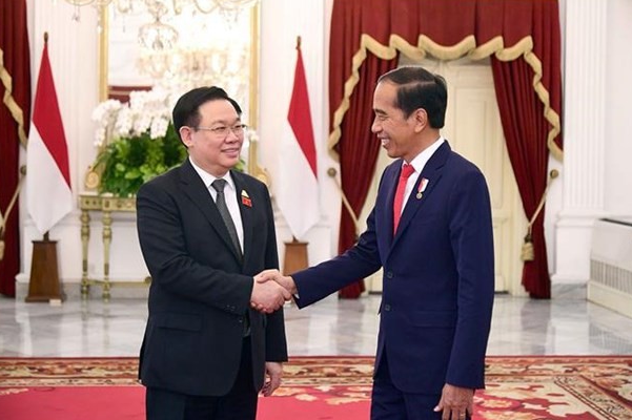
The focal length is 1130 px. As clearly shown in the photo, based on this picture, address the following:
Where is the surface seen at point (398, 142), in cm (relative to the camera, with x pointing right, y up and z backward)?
(25, 21, -351)

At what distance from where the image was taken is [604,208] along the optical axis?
11.3 metres

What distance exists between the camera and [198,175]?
12.3 feet

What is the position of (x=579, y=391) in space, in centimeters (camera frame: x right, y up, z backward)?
(161, -111, -688)

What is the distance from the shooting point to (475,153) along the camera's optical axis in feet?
37.6

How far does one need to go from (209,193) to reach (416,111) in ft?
2.50

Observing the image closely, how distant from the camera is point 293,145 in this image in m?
10.6

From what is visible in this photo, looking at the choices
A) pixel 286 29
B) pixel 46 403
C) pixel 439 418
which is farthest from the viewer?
pixel 286 29

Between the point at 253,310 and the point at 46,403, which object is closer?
the point at 253,310

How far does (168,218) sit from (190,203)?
0.09 m

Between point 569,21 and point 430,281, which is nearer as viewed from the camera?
point 430,281

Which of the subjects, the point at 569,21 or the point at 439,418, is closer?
the point at 439,418

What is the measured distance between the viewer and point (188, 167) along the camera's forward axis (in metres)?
3.77

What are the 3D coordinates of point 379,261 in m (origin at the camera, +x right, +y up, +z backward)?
(0.22, -0.18, -4.00)

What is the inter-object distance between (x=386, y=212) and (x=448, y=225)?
26 centimetres

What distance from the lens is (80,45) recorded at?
10.7 metres

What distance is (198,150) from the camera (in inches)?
147

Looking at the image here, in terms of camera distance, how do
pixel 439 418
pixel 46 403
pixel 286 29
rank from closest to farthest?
1. pixel 439 418
2. pixel 46 403
3. pixel 286 29

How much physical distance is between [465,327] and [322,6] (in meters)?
7.95

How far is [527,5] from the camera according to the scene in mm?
11094

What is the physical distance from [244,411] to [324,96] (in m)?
7.53

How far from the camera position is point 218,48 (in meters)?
10.6

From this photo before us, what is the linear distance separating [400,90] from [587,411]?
3481mm
